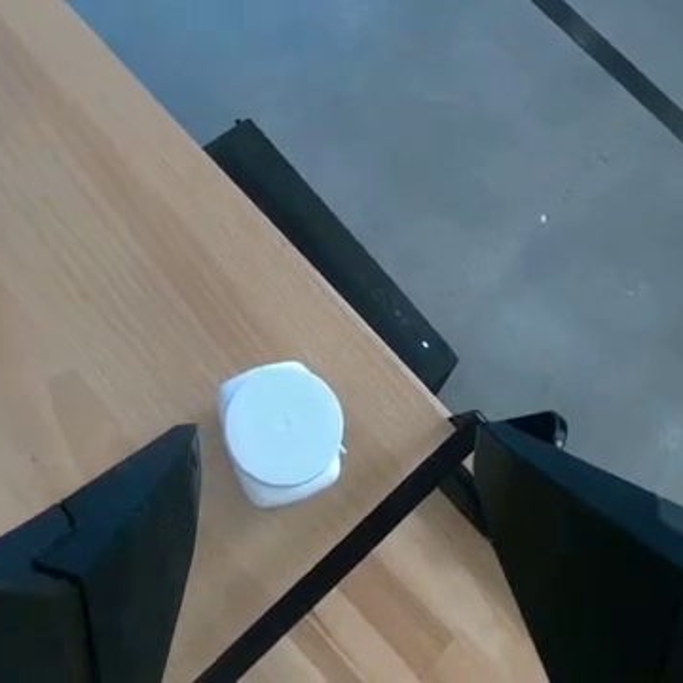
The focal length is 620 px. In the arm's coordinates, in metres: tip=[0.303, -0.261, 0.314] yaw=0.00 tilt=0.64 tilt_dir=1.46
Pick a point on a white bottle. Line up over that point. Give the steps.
White bottle: pixel (279, 405)
Going straight down, the gripper lands at: (300, 480)
Error right in the picture: about -0.007 m
Error up in the picture: about 0.024 m
Picture right, in the arm's axes = (cos(yaw), sin(yaw)) = (cos(0.00), sin(0.00)) = (1.000, 0.000)
Picture up, in the arm's axes = (-sin(yaw), cos(yaw)) = (0.000, 1.000)
Move = error right * picture right + error up * picture up = -0.007 * (1.000, 0.000) + 0.024 * (0.000, 1.000) = (-0.007, 0.024) m
New position = tip + move = (0.303, -0.261) + (-0.007, 0.024) = (0.296, -0.237) m
Distance to move = sqrt((-0.007)^2 + 0.024^2) = 0.025 m
Already lined up (within 0.02 m)? 0.025 >= 0.02, so no
